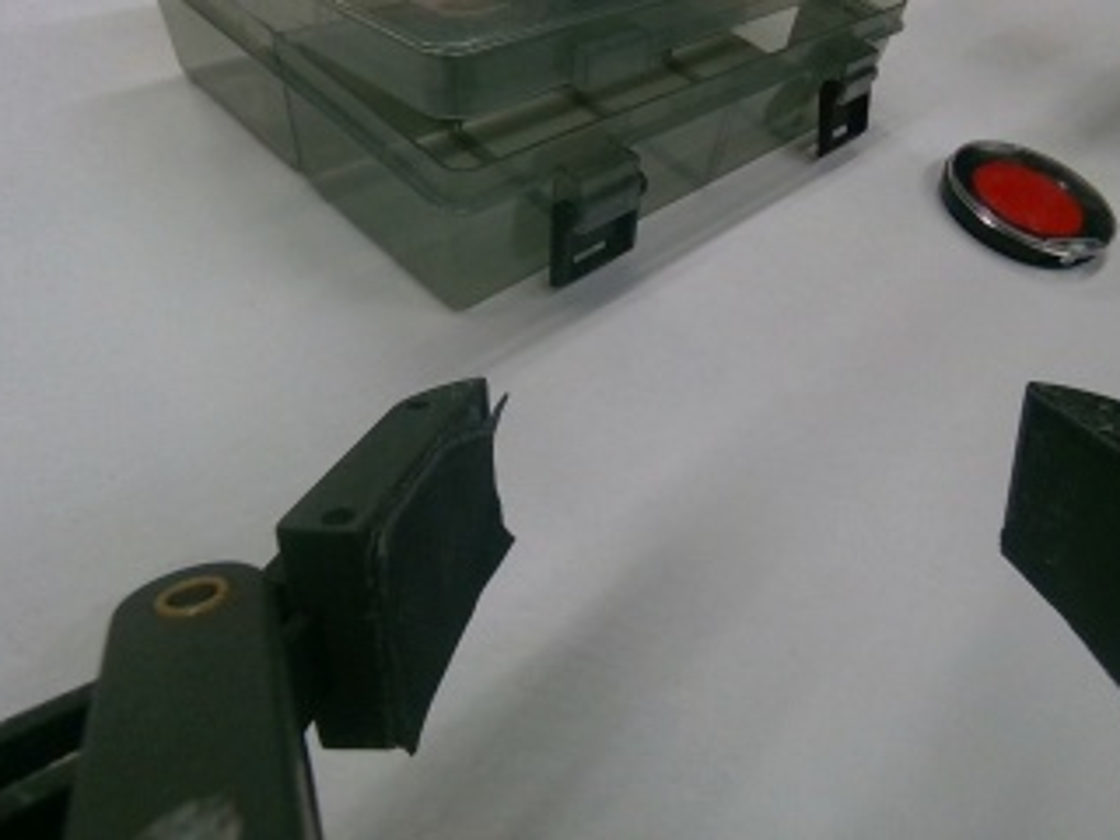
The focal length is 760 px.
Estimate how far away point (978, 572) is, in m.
0.173
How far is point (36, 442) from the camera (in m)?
0.144
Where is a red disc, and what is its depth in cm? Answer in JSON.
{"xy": [1023, 197], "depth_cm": 26.5}
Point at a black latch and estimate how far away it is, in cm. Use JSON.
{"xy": [596, 204], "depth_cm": 17.9}
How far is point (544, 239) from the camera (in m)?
0.191
